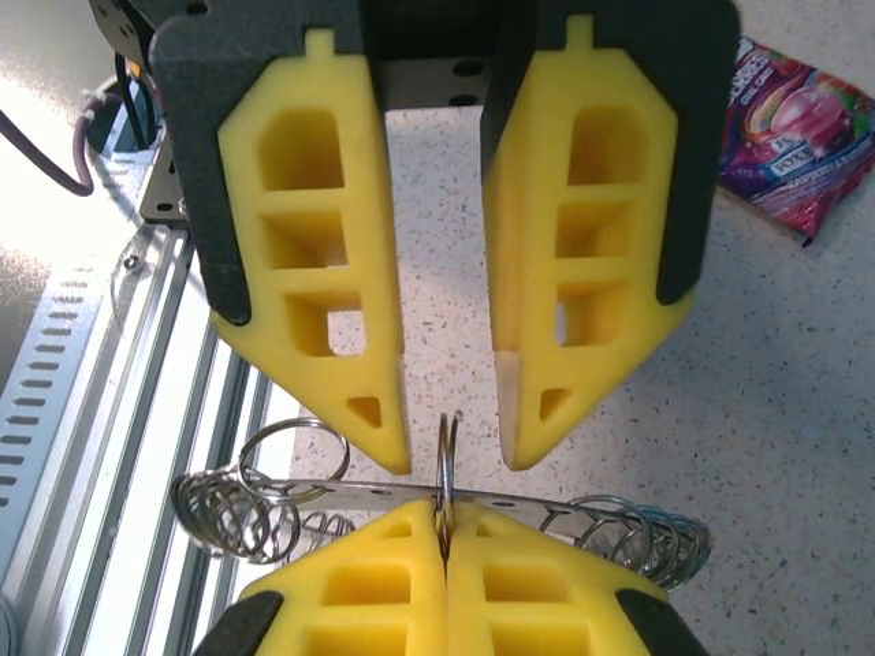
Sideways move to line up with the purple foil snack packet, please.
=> right 226mm
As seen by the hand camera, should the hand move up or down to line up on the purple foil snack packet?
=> up
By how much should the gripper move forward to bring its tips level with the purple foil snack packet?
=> approximately 283mm
